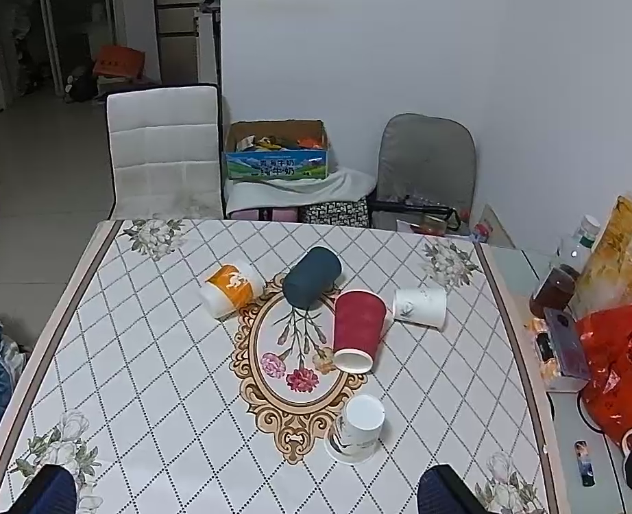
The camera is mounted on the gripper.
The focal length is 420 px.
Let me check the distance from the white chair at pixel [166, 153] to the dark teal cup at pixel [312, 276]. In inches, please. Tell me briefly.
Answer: About 38.7 inches, straight-line.
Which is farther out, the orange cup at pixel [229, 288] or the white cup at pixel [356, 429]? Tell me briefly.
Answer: The orange cup, by depth.
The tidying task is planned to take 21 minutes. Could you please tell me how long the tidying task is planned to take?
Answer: 21 minutes
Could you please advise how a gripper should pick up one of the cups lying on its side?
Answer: Grip gently around its sides without crushing it
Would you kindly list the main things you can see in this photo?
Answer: Cups, table, tablecloth, chairs, cardboard box, bags, bottle
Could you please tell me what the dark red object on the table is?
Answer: A paper cup
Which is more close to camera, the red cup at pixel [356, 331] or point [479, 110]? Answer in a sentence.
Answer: It's the red cup at pixel [356, 331].
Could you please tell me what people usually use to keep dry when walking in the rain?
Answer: An umbrella or raincoat
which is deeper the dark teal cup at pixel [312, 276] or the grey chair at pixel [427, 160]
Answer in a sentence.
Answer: The grey chair is farther.
